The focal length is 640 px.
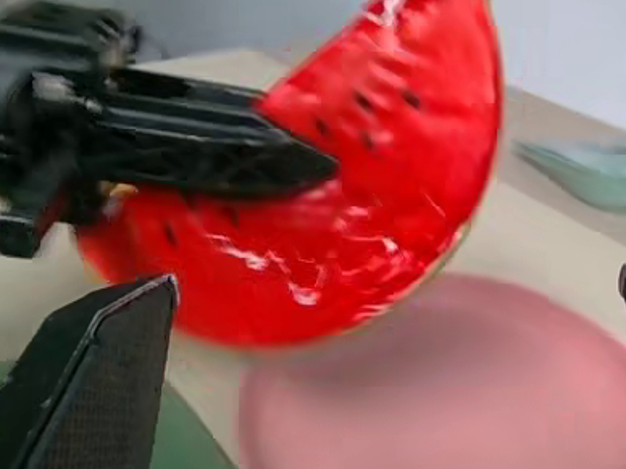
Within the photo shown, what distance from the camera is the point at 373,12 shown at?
20.4cm

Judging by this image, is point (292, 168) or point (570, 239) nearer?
point (292, 168)

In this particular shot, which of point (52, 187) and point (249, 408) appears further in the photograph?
point (249, 408)

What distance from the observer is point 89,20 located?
20.6 centimetres

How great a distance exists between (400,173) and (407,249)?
2.6 centimetres

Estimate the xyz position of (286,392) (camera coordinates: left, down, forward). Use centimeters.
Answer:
(1.2, 7.7, 30.9)

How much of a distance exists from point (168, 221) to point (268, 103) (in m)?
0.05

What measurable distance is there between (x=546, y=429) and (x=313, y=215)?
6.41 inches

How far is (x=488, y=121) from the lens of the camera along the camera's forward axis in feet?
0.67

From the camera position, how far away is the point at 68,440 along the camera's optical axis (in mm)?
64

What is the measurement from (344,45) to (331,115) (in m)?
0.02

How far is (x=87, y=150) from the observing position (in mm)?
197

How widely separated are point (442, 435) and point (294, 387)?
0.245 ft

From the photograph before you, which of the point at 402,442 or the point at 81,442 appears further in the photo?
the point at 402,442

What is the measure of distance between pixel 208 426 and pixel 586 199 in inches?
13.74

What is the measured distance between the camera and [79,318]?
76 millimetres

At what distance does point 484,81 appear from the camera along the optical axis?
7.89 inches

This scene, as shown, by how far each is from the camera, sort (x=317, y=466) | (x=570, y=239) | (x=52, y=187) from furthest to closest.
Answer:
1. (x=570, y=239)
2. (x=317, y=466)
3. (x=52, y=187)

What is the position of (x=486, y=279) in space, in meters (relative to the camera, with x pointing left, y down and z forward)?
(-0.102, 0.026, 0.370)

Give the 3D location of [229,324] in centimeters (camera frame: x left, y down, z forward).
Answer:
(2.8, 3.1, 22.0)

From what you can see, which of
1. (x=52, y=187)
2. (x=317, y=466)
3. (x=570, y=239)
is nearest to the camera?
(x=52, y=187)

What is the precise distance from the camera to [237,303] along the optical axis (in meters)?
0.22

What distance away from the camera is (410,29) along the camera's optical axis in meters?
0.20
